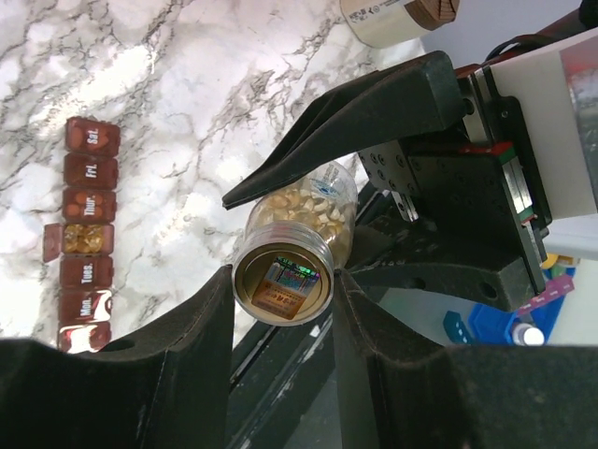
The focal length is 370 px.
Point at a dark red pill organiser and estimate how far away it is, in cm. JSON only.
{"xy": [81, 240], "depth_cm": 30.4}
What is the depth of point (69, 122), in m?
0.290
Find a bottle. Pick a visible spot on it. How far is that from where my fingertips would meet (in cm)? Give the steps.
Where the fingertips would meet: pixel (285, 275), depth ≈ 14.9 cm
Bottle: pixel (300, 226), depth ≈ 14.3 cm
Forward = object depth - fingertip depth = 14.3 - 14.9 = -0.6 cm
Right of the fingertips ≈ 0.6 cm
Down from the fingertips ≈ -2.0 cm
Straight-line distance = sqrt(forward^2 + right^2 + down^2) = sqrt((-0.6)^2 + 0.6^2 + (-2.0)^2) = 2.2 cm
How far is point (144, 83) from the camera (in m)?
0.344
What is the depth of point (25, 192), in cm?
29.4
